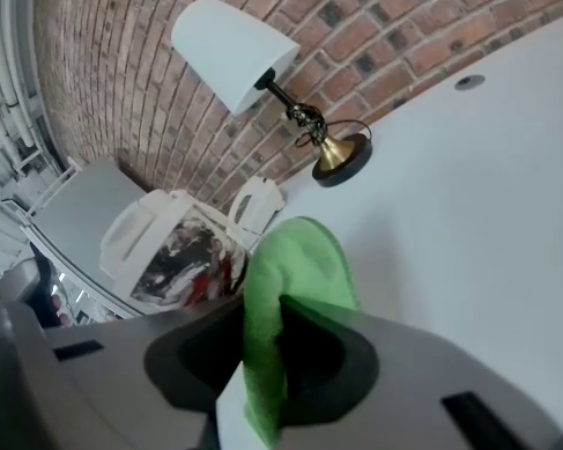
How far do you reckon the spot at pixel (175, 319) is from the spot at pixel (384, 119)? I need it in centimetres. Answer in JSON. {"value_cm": 44.8}
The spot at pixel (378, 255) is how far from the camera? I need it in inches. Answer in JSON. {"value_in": 6.8}
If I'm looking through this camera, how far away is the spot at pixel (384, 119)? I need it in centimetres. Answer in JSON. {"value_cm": 30.6}
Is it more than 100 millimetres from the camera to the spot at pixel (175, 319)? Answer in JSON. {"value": false}
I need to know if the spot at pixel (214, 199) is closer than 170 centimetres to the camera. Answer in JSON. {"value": true}
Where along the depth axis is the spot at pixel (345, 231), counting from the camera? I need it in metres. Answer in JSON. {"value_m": 0.229}
